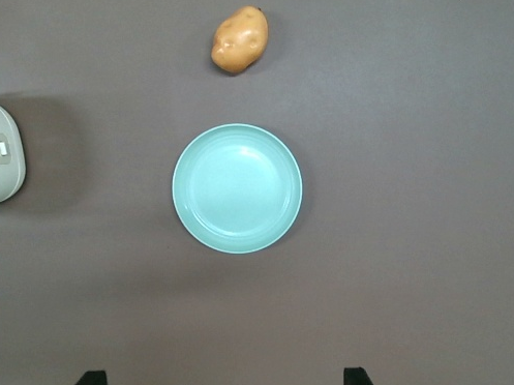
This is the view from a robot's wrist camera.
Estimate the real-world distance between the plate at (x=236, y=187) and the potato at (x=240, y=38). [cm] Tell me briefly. Approximately 21.0 cm.
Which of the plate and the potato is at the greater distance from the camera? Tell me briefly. The plate is further away.
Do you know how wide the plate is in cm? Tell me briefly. Best guess: 19.8 cm.
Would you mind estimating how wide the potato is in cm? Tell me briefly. The potato: about 9.2 cm.
